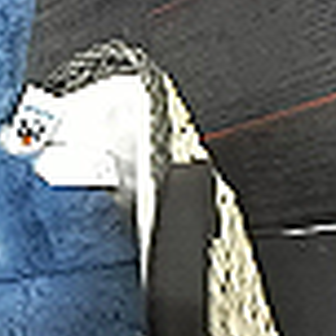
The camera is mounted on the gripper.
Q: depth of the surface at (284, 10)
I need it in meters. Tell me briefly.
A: Seen from the camera, the surface at (284, 10) lies at a depth of 0.773 metres.
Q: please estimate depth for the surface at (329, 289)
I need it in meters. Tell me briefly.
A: From the lens, the surface at (329, 289) is about 0.432 metres away.
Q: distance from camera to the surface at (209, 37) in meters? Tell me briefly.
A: The distance from the camera to the surface at (209, 37) is 0.810 metres.
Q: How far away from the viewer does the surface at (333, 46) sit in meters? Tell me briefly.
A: In camera coordinates, the surface at (333, 46) has a depth of 0.739 metres.
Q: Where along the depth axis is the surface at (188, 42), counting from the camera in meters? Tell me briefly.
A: The depth of the surface at (188, 42) is 0.822 metres.
